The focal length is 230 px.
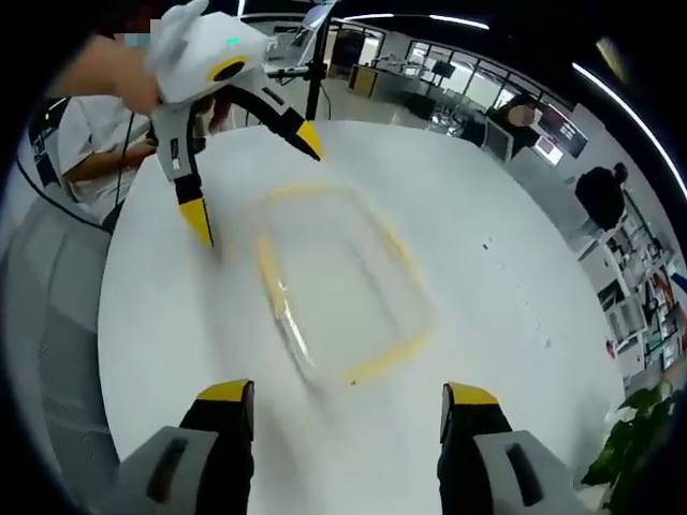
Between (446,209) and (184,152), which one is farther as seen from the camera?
(446,209)

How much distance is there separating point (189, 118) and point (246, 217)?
0.529ft

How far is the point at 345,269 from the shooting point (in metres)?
0.250

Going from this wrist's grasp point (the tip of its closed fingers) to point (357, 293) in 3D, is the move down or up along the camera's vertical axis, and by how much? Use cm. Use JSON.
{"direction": "up", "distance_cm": 3.6}

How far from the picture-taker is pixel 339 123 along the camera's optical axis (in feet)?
1.665

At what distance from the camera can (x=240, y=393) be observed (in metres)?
0.083

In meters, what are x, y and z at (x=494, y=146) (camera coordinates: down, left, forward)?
(-0.983, -1.138, 1.246)

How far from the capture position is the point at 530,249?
1.229 feet

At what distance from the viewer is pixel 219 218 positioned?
0.850 ft

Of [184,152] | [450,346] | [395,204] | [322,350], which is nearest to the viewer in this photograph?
[184,152]

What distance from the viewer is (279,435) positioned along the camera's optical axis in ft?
0.485

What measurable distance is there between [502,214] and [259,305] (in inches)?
20.69

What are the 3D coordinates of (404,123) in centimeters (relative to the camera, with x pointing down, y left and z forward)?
(-225.9, -87.6, 275.7)

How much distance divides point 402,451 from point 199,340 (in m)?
0.214

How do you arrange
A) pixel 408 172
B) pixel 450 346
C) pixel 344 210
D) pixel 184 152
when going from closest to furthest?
pixel 184 152 → pixel 450 346 → pixel 344 210 → pixel 408 172

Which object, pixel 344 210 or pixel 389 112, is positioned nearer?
pixel 344 210

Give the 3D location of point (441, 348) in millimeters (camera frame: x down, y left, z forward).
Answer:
(79, -103, 219)

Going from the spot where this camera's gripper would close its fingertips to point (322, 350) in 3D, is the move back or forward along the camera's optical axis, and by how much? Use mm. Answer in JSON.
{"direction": "forward", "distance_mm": 70}

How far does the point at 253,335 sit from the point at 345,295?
0.100 meters

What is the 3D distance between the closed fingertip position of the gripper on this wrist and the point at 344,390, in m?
0.072

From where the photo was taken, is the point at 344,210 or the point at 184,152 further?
the point at 344,210

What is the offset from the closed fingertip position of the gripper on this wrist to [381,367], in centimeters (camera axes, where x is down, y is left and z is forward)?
(3.2, -2.2, 7.0)

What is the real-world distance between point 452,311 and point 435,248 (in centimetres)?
9.7

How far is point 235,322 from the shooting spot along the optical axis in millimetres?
194

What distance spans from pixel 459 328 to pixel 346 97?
14.522 feet

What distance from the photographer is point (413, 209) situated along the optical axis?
0.338 meters

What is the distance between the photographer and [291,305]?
21.6 cm
